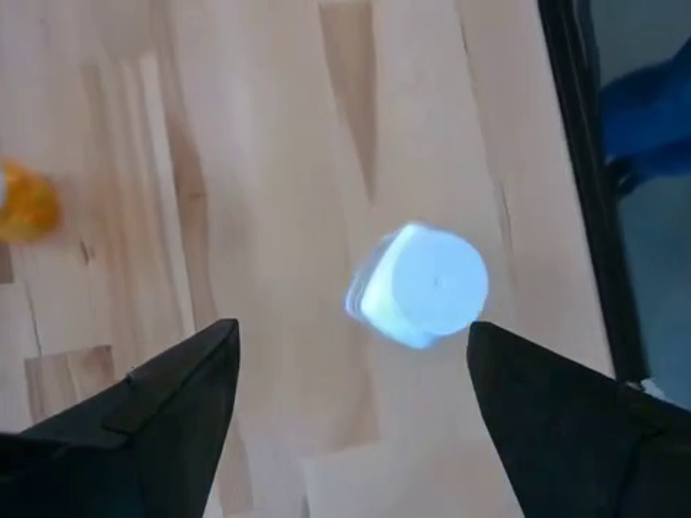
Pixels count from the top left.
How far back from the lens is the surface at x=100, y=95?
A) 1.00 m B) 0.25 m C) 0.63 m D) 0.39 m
B
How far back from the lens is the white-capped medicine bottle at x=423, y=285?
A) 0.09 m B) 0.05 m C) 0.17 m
C
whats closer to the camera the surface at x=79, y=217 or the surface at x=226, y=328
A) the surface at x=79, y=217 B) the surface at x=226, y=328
B
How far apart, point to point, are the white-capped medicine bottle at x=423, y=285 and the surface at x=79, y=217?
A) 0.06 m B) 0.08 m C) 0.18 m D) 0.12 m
C
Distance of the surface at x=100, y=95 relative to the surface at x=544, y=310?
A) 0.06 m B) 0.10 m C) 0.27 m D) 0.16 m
C
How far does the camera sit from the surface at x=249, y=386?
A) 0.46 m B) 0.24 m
B
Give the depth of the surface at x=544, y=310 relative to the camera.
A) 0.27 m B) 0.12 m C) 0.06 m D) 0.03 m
A
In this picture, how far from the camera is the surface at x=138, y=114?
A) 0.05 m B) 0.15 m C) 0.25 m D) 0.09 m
C
